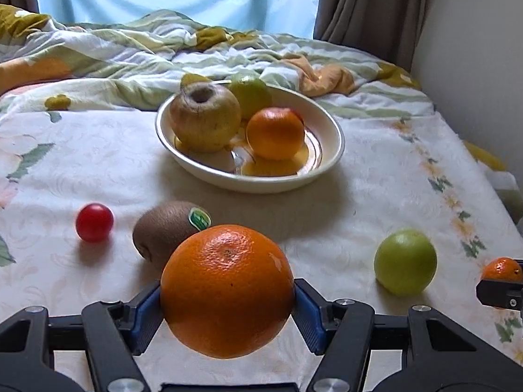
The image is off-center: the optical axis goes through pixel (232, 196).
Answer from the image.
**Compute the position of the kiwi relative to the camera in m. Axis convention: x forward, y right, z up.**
(0.235, -0.044, -0.017)

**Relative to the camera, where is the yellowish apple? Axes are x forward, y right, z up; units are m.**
(0.309, -0.022, 0.083)

